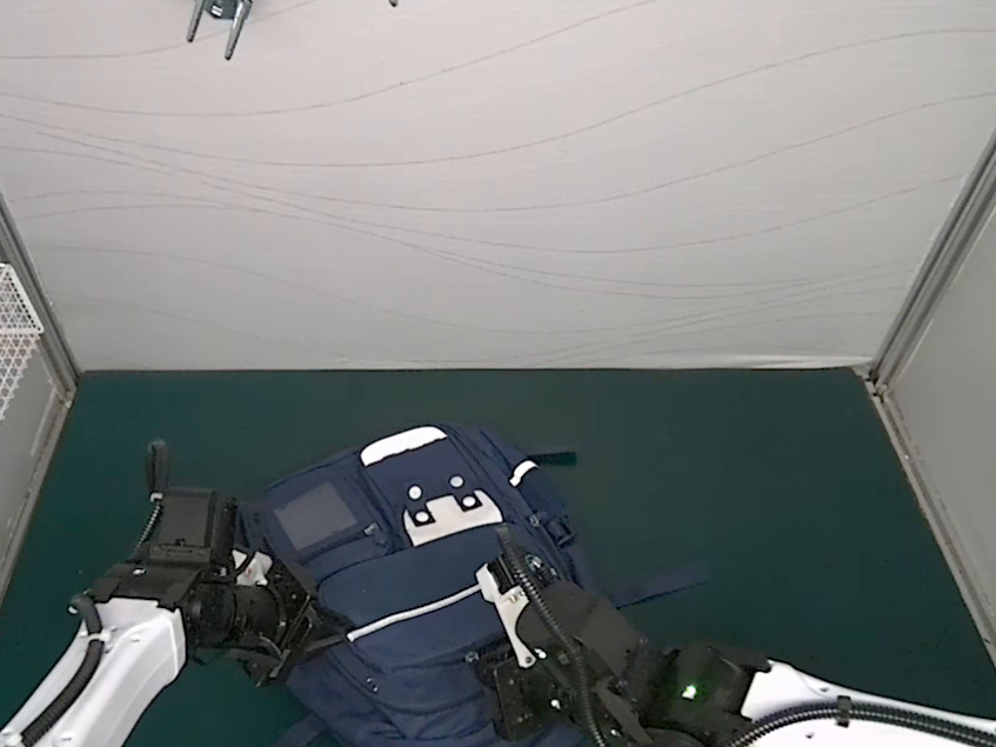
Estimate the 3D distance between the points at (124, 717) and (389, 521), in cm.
47.7
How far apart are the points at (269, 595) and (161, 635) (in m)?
0.19
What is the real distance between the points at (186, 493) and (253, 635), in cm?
13.4
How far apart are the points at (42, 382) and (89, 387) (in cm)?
6.4
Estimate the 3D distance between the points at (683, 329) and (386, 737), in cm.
71.0
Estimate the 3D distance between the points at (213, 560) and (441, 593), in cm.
24.3
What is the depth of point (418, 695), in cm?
79.8
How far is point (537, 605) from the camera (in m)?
0.57
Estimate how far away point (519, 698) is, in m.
0.70
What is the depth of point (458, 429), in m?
1.10
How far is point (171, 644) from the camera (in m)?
0.59
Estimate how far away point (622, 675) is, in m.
0.59
